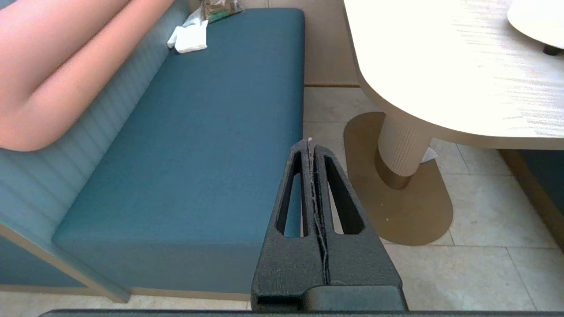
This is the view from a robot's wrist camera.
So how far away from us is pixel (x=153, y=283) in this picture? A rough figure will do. 761 mm
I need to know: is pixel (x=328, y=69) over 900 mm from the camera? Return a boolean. true
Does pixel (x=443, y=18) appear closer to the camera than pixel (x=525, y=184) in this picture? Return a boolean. true
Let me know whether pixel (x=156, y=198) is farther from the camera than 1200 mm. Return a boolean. false
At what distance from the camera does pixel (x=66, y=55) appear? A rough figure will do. 553 mm
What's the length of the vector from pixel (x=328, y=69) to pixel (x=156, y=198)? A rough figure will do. 1244 mm
